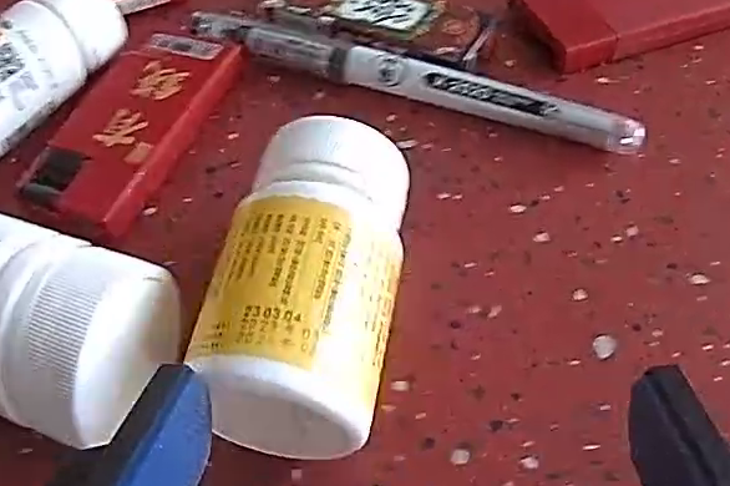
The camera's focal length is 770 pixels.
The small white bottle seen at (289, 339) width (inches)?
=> It measures about 1.3 inches.
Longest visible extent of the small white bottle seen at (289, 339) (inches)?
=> I'd put the small white bottle seen at (289, 339) at 2.6 inches.
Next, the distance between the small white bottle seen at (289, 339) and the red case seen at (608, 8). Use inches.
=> Around 5.6 inches, point to point.
